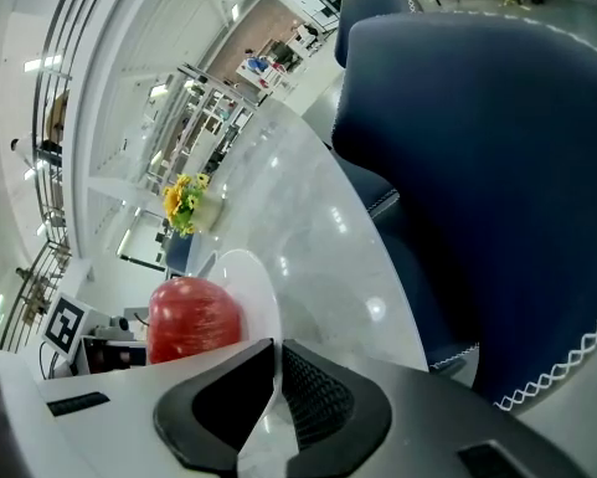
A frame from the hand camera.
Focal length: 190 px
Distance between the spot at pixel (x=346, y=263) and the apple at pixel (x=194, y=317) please 0.127 metres.
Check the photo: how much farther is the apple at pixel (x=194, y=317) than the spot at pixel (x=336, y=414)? 0.058 metres.
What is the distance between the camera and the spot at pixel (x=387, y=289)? 0.123 metres.
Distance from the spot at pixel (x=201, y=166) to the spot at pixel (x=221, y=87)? 1.154 metres.
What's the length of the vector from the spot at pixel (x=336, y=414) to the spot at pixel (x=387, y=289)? 0.088 metres.
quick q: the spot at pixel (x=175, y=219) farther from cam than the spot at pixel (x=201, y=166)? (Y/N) N.
